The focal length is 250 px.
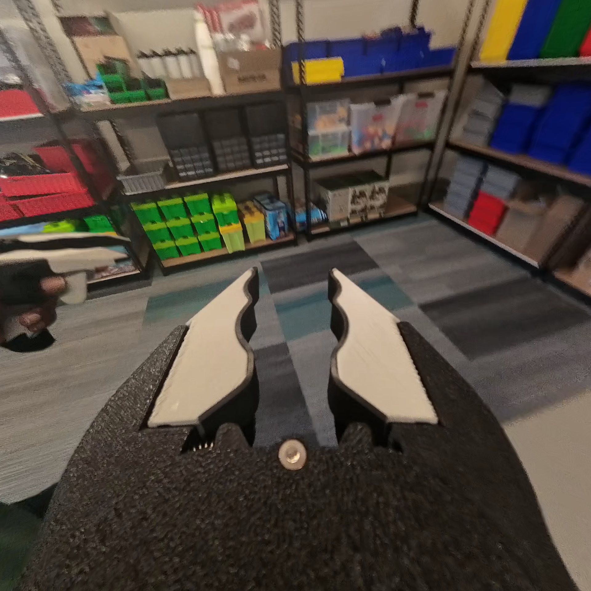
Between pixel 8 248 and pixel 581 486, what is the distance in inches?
30.03

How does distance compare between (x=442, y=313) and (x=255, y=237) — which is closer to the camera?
(x=442, y=313)

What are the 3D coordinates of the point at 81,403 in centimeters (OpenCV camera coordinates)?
(-115.6, 58.2, 133.7)

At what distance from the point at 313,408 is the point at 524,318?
56.67 inches

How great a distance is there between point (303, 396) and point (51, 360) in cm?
161.3

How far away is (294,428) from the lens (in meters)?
1.17

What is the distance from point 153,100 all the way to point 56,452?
1926mm

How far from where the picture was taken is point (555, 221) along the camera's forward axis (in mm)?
1643

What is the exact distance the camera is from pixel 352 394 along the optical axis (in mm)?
69

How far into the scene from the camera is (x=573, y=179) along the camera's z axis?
1.47 metres

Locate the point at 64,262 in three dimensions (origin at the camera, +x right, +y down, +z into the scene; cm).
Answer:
(-22.0, -3.2, 23.7)

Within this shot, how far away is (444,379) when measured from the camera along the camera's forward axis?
0.07m

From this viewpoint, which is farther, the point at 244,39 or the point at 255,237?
the point at 255,237

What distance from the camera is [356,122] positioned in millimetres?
1820

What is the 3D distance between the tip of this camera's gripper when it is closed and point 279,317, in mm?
1557

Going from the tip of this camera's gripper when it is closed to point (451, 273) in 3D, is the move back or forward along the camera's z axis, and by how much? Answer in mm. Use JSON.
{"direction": "forward", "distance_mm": 1750}

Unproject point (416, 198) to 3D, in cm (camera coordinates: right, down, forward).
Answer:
(136.5, -109.4, 280.1)

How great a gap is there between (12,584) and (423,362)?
0.57 metres

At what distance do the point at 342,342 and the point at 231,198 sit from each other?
2132mm

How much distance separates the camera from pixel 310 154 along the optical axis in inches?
75.61

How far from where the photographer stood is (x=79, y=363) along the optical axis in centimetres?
153.3

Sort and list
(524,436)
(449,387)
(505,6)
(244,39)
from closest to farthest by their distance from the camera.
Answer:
(449,387) → (524,436) → (244,39) → (505,6)

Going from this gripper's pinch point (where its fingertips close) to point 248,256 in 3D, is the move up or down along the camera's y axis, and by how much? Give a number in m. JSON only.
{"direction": "up", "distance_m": 0.343}

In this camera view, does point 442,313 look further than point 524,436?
Yes

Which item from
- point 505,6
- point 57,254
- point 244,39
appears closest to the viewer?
point 57,254

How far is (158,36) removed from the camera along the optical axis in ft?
5.63

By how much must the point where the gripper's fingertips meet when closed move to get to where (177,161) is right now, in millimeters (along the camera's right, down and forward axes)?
(-803, -900, 1534)
